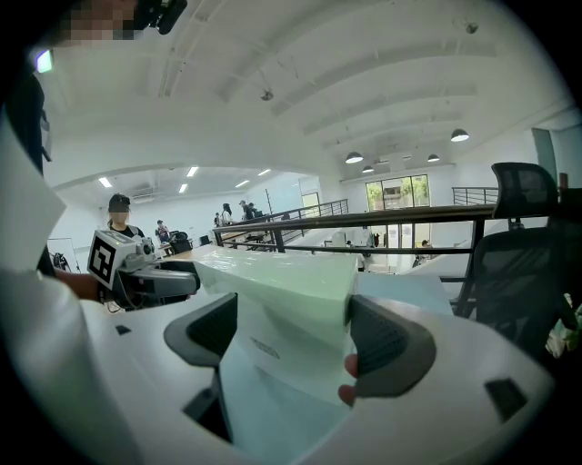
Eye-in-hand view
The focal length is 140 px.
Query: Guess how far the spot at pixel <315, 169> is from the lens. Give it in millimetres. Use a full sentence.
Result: Measured from the camera, the spot at pixel <315, 169> is 4901 mm away.
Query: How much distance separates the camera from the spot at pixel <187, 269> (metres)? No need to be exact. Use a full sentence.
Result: Along the camera's viewing axis, the spot at pixel <187, 269> is 0.22 m out.
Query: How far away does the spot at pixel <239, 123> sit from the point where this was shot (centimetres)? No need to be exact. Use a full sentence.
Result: Along the camera's viewing axis, the spot at pixel <239, 123> is 245 cm out.
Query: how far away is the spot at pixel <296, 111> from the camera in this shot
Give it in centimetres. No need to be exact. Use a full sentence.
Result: The z-distance from the camera to the spot at pixel <296, 111> is 311 cm.
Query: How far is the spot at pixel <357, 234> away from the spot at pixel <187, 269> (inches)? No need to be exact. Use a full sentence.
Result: The straight-line distance between the spot at pixel <357, 234> and the spot at pixel <187, 269> is 356 in.
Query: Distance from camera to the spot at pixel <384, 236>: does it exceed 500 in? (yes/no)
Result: No.
